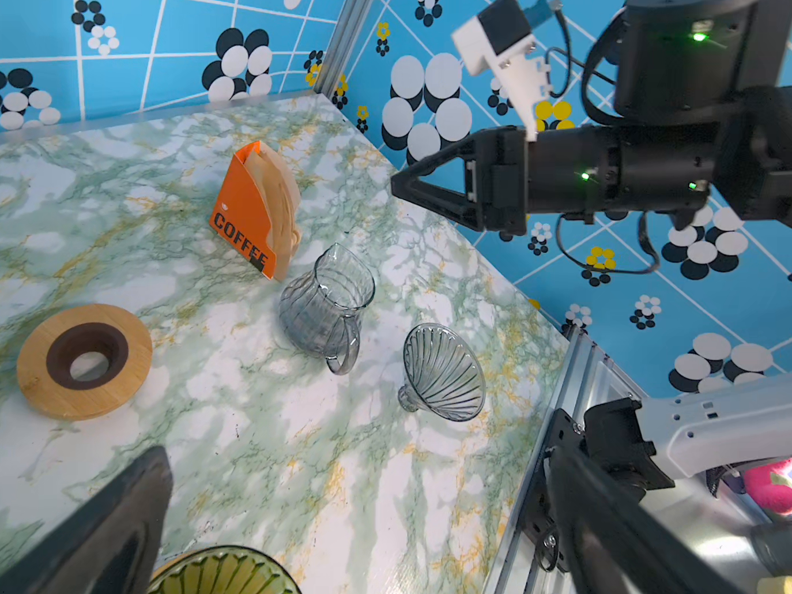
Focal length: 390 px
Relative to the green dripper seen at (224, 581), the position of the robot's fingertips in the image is higher.
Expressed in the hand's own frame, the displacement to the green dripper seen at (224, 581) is 2.8 inches to the left, 6.5 inches down and 2.0 inches forward.
